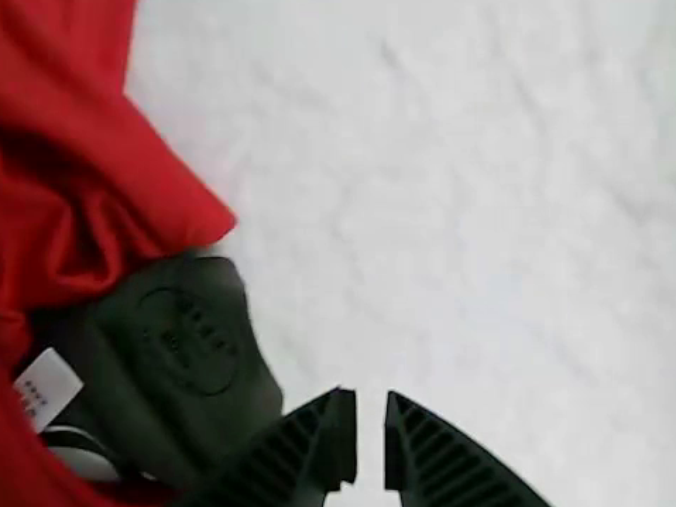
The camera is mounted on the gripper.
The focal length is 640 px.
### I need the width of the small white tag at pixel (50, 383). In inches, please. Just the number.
0.6

